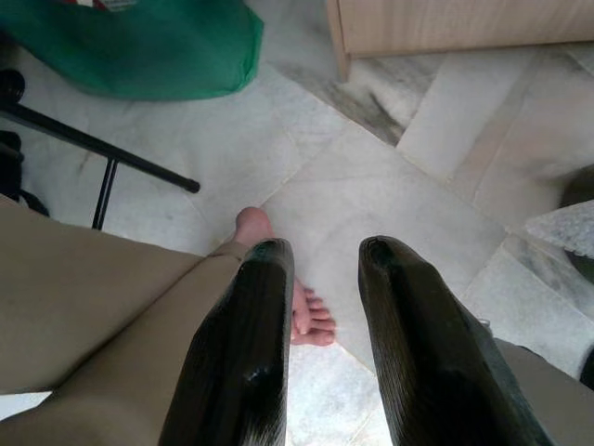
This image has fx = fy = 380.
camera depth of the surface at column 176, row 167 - 72 cm
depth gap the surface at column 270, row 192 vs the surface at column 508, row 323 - 9 cm
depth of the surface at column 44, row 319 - 20 cm
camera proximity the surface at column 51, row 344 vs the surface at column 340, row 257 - the surface at column 51, row 344
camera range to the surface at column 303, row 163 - 67 cm
